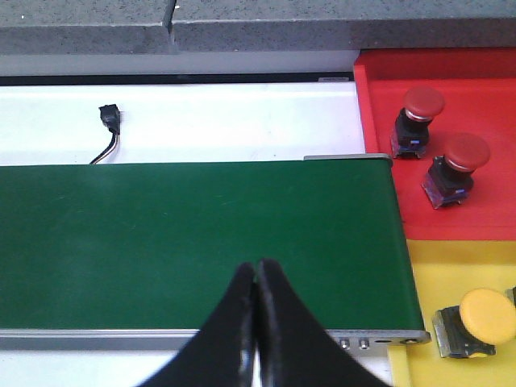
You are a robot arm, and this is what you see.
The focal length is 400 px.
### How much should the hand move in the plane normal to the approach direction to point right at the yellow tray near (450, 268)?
Right by 0.173 metres, down by 0.129 metres

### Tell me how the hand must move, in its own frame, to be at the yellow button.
Right by 0.155 metres, down by 0.108 metres, forward by 0.128 metres

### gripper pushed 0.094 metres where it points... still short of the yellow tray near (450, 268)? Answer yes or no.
Yes

